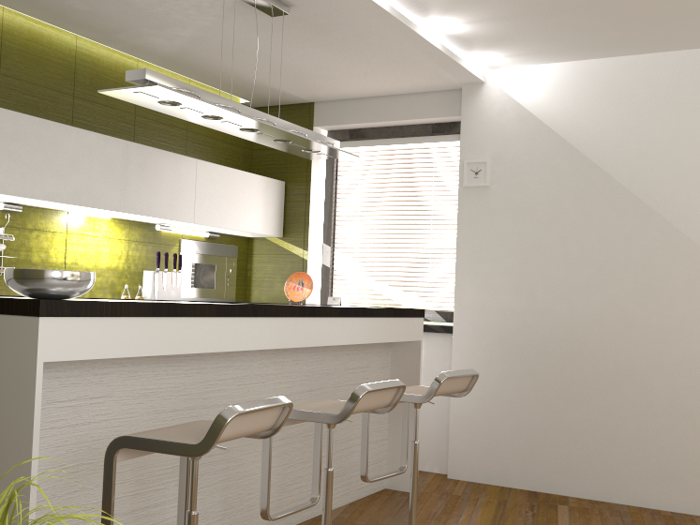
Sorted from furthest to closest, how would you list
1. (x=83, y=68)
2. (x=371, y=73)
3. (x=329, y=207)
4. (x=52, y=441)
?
1. (x=329, y=207)
2. (x=371, y=73)
3. (x=83, y=68)
4. (x=52, y=441)

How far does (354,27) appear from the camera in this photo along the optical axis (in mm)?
4588

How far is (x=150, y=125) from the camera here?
5617 mm

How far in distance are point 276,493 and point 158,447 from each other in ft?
5.92

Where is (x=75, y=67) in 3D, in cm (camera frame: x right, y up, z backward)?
(-166, 117, -505)

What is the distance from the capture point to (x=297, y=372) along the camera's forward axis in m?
4.27

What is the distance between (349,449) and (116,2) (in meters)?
2.74

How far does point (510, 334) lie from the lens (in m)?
5.41

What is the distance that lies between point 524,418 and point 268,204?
2.44m

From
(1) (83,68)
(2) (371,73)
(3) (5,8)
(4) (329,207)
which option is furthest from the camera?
(4) (329,207)

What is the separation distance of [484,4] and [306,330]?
1.96 meters

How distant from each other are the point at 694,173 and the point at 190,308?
3241 mm

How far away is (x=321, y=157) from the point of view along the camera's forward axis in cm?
480

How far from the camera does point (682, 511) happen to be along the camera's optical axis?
4842 mm

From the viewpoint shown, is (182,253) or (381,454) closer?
(381,454)

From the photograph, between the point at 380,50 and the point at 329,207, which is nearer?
the point at 380,50

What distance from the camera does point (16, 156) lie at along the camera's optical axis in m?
4.28

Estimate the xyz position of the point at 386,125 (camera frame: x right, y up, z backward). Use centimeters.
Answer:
(27, 102, -620)

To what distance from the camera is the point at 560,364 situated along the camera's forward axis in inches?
206

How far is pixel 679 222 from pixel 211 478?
3118mm

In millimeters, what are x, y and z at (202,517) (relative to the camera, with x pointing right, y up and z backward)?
(-642, -1115, -3618)

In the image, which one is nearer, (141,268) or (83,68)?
(83,68)

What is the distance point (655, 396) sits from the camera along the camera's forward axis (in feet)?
16.2
